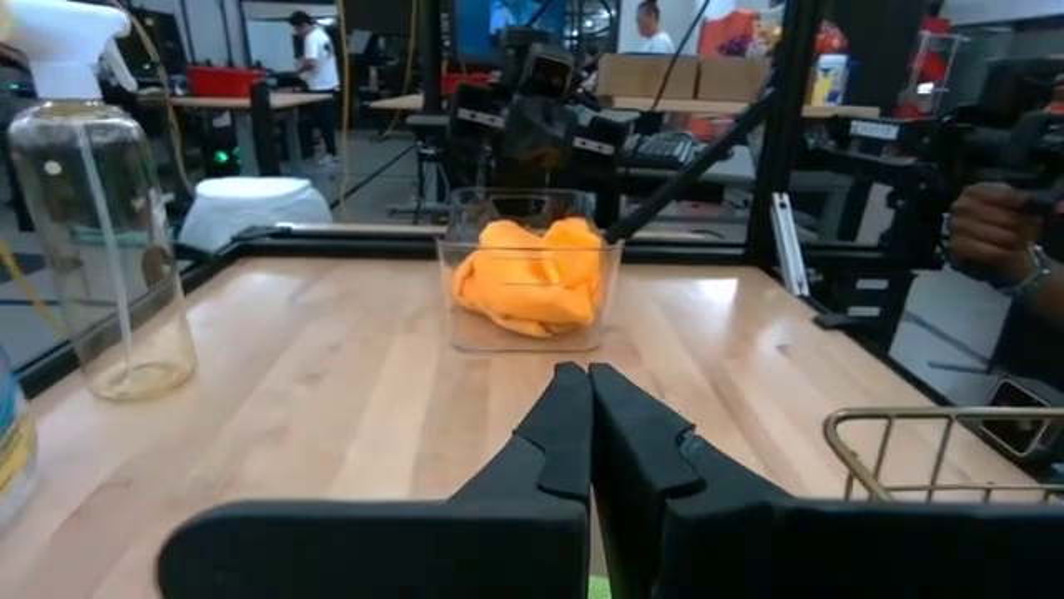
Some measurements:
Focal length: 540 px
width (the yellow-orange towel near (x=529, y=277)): 143 millimetres
